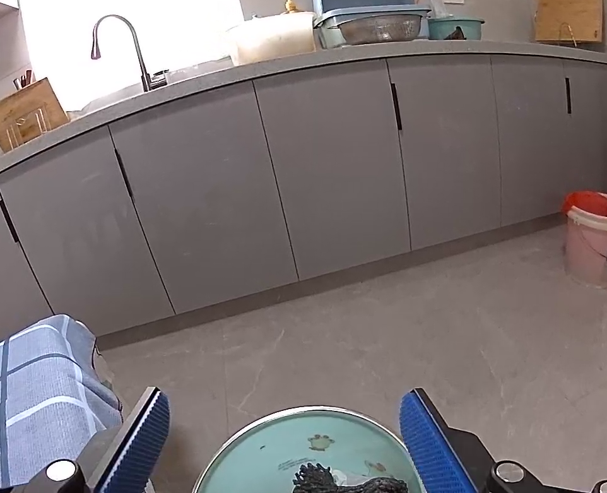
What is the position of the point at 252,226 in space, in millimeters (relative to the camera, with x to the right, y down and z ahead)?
(-155, -60, 1176)

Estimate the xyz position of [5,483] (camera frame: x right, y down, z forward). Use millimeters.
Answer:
(-249, 189, 207)

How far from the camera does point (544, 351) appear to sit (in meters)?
0.864

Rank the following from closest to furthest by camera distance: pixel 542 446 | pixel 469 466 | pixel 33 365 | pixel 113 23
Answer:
pixel 469 466 < pixel 33 365 < pixel 542 446 < pixel 113 23

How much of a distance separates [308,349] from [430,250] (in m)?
0.587

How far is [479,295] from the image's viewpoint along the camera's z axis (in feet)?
3.749

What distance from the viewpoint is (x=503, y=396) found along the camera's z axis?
0.775m

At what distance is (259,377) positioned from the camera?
1007mm

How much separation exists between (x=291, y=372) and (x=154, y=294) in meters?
0.518

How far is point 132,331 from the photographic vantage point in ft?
4.043

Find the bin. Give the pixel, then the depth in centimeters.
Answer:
(219, 487), 32.3 centimeters

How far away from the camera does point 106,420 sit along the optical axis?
1.131ft

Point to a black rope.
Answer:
[350, 491]

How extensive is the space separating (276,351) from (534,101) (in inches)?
50.28

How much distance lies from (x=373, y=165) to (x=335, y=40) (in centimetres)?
45.7

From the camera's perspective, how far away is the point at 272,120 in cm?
107.1

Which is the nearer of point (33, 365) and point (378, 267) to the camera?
point (33, 365)

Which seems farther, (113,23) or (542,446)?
(113,23)

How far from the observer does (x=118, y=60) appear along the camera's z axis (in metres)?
1.369

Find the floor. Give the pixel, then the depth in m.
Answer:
[470, 335], 0.993 m
